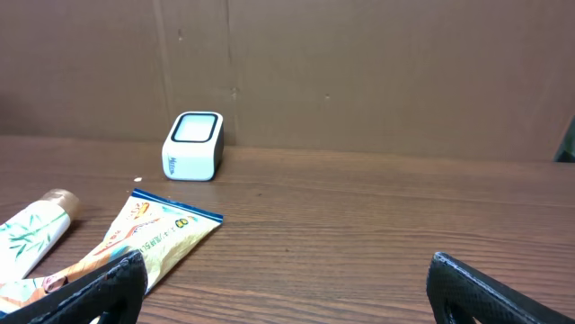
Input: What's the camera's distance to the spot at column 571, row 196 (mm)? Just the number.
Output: 478
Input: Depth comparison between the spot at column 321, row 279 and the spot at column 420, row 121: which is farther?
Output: spot at column 420, row 121
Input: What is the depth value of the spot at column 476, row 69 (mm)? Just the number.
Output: 545
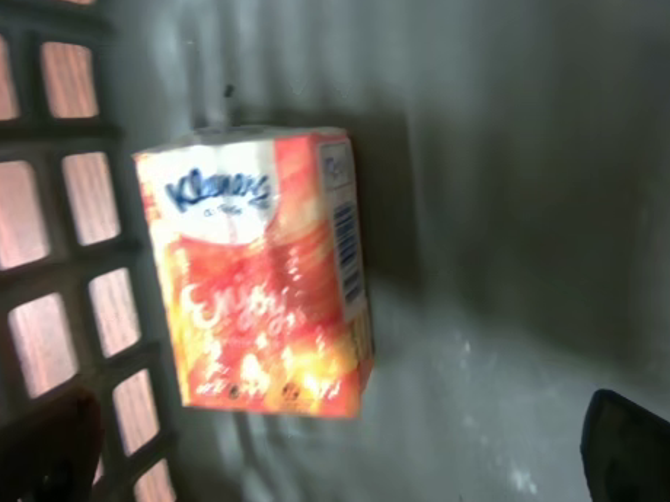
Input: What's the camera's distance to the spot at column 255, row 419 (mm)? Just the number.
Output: 172
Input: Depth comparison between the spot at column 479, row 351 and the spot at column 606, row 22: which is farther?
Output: spot at column 479, row 351
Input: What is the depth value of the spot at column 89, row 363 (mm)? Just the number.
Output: 142
